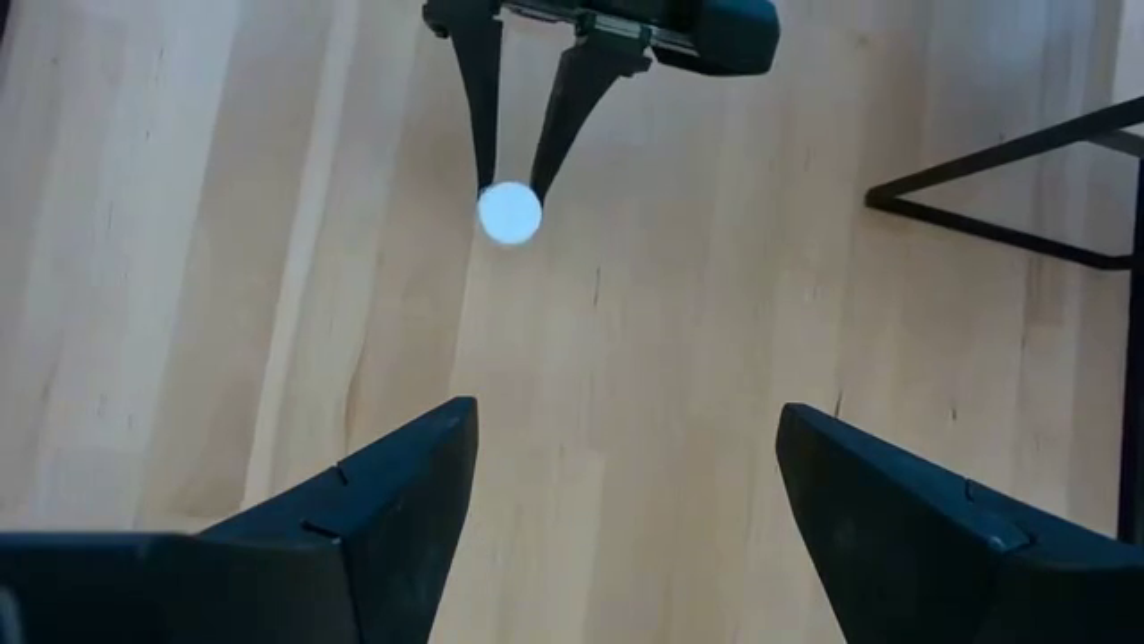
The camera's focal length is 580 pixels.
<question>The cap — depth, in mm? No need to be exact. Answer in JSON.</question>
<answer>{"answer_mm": 251}</answer>
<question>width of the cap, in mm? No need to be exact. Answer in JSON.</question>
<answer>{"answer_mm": 27}</answer>
